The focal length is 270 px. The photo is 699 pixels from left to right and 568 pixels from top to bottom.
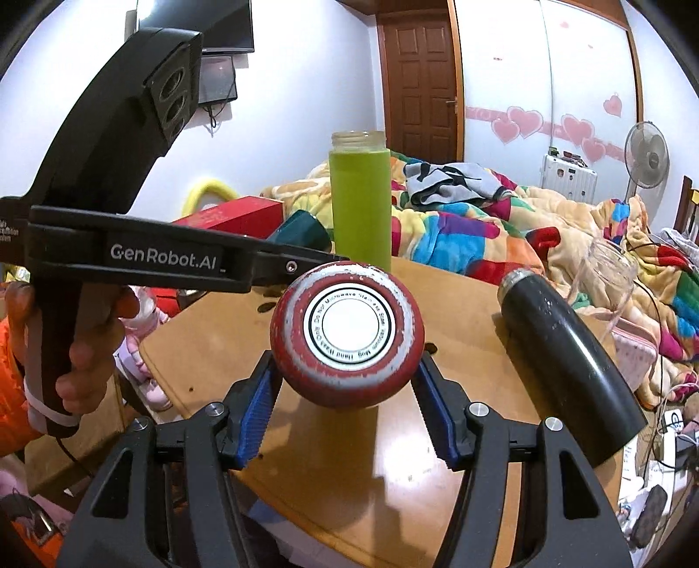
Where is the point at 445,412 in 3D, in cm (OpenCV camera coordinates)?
(3.3, 4.0, 7.7)

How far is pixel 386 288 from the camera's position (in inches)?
4.09

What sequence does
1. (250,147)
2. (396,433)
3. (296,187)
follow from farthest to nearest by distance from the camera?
1. (250,147)
2. (296,187)
3. (396,433)

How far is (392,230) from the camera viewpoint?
0.569 meters

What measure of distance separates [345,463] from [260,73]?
190.8 cm

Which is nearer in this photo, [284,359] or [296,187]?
[284,359]

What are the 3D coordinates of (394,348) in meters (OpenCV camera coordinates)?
(0.018, 0.021, 0.092)

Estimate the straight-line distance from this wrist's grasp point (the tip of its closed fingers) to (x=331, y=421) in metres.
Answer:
0.089

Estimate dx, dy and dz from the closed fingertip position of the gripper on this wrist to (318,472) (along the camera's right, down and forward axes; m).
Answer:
(-0.018, 0.089, 0.026)

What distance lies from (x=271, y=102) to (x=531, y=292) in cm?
183.3

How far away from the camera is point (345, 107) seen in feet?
6.727

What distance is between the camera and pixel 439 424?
0.078 m

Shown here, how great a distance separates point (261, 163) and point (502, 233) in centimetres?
150.6

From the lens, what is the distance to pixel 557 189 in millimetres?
1185

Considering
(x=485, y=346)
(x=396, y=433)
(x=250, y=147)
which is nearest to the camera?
(x=396, y=433)

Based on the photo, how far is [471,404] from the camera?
7.6cm

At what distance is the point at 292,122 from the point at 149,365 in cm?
188.5

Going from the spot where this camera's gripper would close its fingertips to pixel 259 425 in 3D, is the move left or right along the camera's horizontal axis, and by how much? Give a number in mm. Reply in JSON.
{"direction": "left", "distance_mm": 30}

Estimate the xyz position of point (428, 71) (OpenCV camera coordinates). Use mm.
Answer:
(860, -2213, 1955)

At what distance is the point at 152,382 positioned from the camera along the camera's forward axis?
0.398 metres

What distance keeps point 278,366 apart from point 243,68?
179.8 cm

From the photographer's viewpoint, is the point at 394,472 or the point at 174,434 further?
the point at 394,472

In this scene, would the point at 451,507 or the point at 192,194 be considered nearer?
the point at 451,507

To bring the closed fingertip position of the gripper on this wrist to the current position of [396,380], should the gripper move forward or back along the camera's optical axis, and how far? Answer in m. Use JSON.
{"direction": "back", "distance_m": 0.039}

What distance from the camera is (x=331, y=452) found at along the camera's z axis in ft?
0.550

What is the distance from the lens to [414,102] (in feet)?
7.382

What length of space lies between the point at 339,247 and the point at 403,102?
286.8 cm
